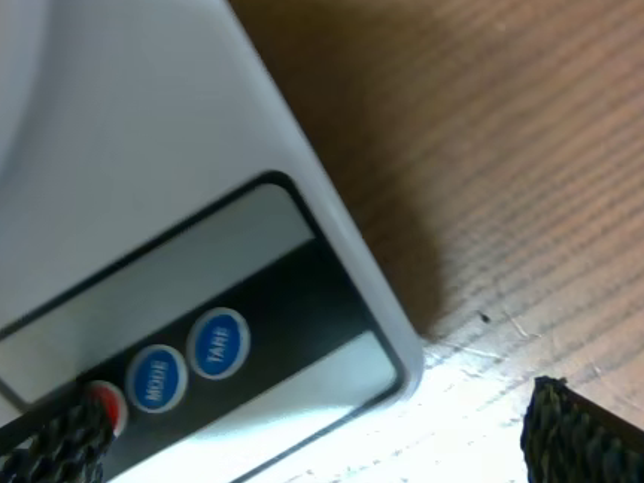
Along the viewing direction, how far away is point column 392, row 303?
Approximately 0.099 metres.
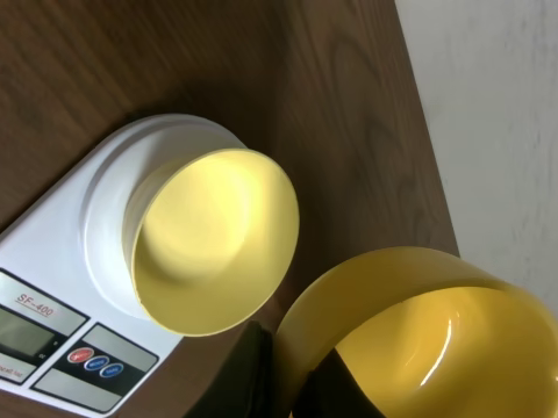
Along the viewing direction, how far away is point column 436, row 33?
Approximately 0.420 metres.
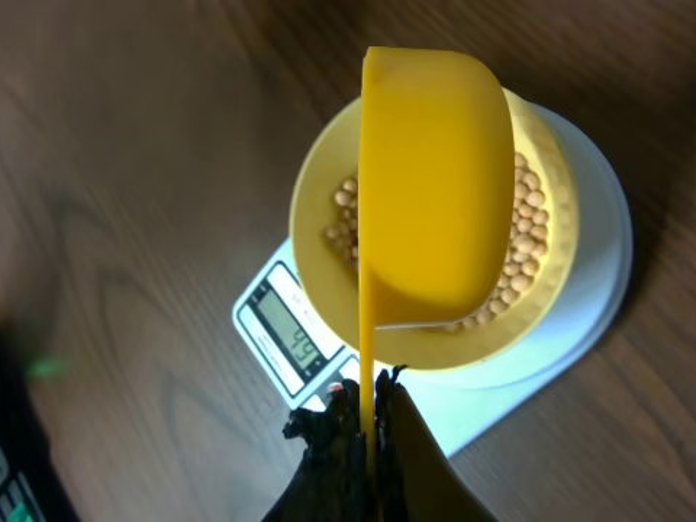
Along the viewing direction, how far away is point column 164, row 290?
Approximately 0.361 metres.
